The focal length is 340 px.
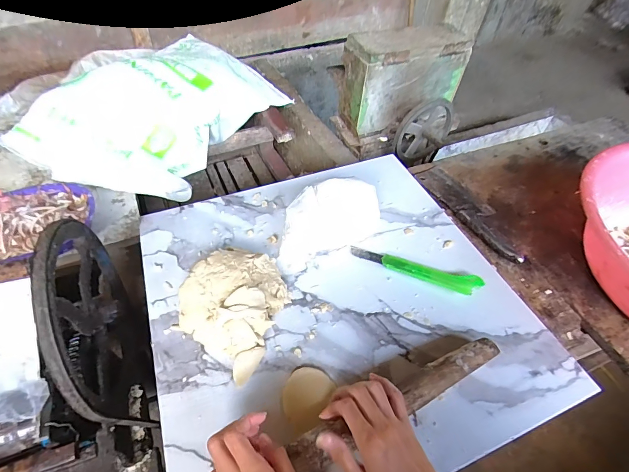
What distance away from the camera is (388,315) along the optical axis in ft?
1.56

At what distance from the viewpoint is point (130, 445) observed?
540 millimetres

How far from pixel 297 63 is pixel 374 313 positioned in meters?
1.39

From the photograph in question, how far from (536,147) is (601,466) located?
1.15 m

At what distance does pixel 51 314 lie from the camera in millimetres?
341

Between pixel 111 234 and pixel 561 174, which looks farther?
pixel 111 234

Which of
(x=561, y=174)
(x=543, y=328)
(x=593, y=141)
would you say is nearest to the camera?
(x=543, y=328)

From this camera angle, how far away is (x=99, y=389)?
42.8 centimetres

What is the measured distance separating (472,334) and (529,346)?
7.3 centimetres

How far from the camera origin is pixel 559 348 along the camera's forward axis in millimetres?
451

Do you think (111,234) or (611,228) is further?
(111,234)

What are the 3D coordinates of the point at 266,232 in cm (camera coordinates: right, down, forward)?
(-7.8, -0.5, 56.5)

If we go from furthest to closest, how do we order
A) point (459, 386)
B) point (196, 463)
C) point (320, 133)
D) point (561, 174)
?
point (320, 133) → point (561, 174) → point (459, 386) → point (196, 463)

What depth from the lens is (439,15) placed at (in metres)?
1.62

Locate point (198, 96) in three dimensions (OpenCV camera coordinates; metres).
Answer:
(-0.309, -0.372, 0.919)

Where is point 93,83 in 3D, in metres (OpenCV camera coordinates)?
(-0.555, -0.382, 0.864)

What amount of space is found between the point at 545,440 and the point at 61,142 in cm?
169.5

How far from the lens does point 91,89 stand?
2.816ft

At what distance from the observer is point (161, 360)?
42.8cm

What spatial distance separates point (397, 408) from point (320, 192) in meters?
0.31

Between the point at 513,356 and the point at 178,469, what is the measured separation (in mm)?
416

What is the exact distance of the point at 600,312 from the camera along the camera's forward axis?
1.630 feet

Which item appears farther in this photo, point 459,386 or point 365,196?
point 365,196
